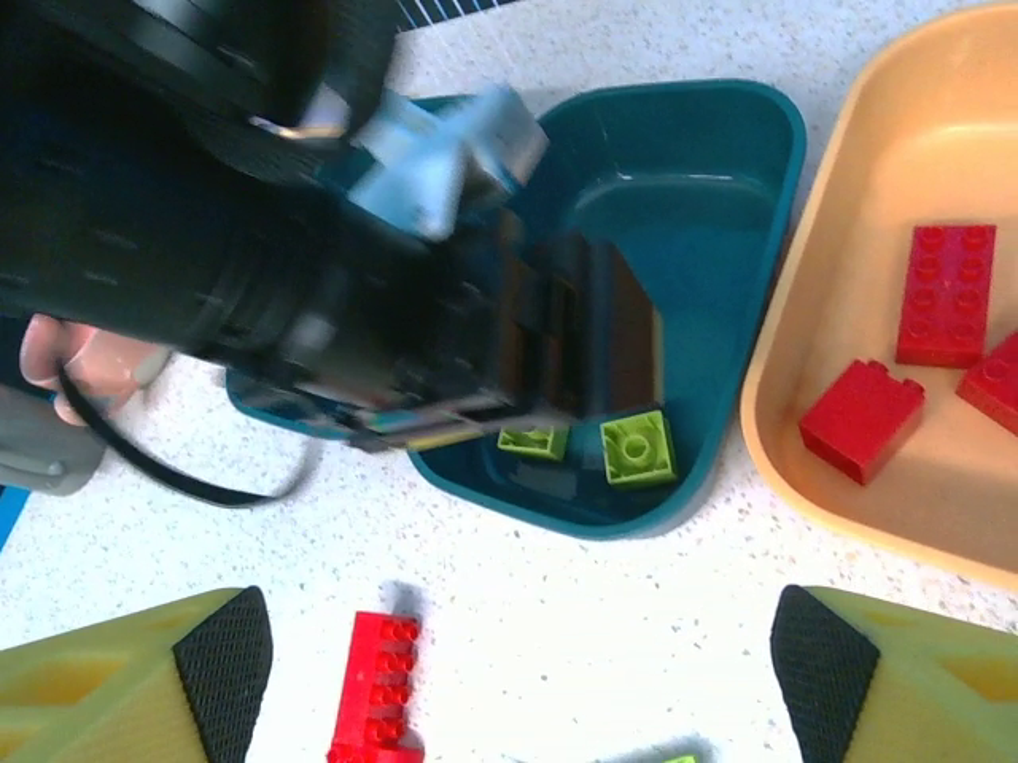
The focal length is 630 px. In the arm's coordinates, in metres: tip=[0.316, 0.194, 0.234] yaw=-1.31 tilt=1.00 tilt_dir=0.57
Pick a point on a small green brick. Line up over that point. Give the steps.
Small green brick: pixel (638, 441)
Spot straight below the gripper: (740, 674)
Offset right in the image ~ -0.028 m
Offset up in the image ~ 0.107 m
Image right, in the arm's axes = (cos(yaw), sin(yaw)) = (cos(-1.31), sin(-1.31)) = (0.258, -0.966)
Image up, in the arm's axes = (-sin(yaw), cos(yaw)) = (0.966, 0.258)
Move = offset right * image right + offset up * image up = -0.028 * (0.258, -0.966) + 0.107 * (0.966, 0.258) = (0.096, 0.055) m
New position = tip + move = (0.316, 0.194) + (0.096, 0.055) = (0.412, 0.249) m
Length of the move = sqrt(0.096**2 + 0.055**2) = 0.111 m
Lined up before moving (within 0.02 m)? 0.111 >= 0.02, so no
